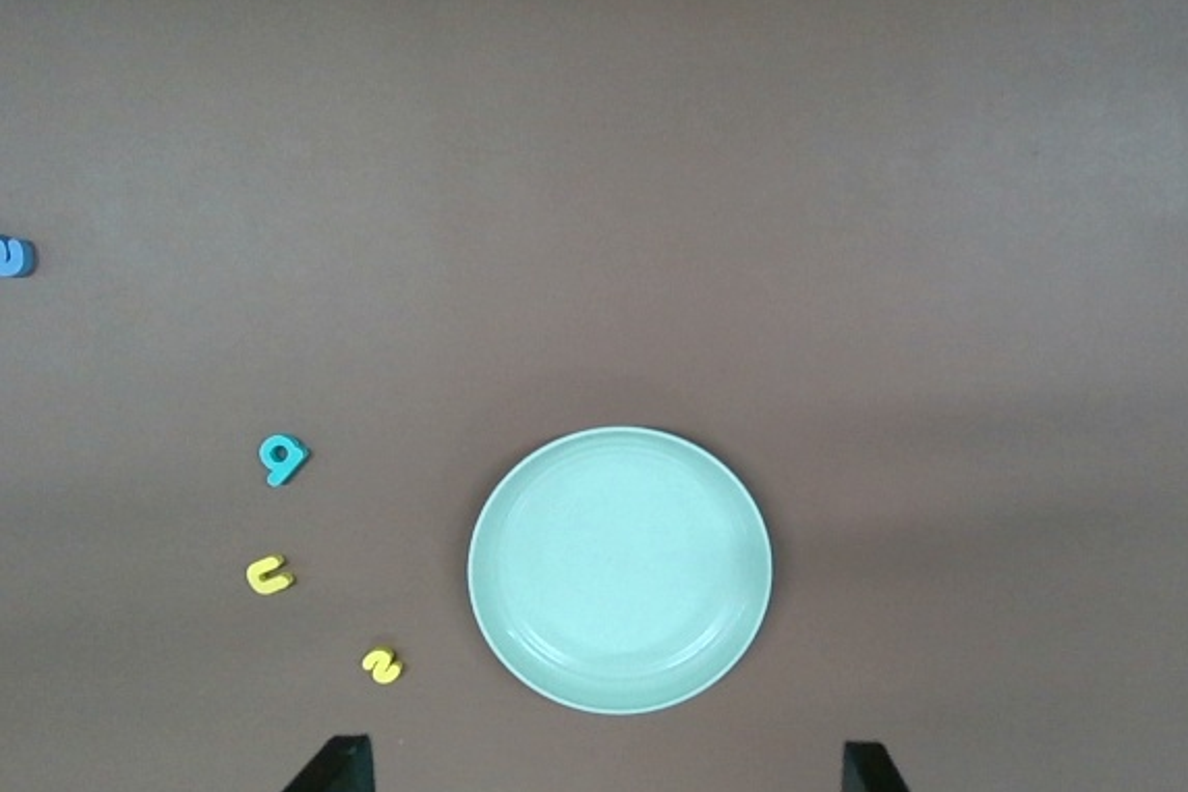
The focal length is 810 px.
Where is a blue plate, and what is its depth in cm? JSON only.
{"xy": [618, 548], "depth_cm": 54.5}
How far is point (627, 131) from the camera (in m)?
0.490
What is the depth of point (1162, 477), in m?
0.557
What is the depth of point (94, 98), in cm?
47.1
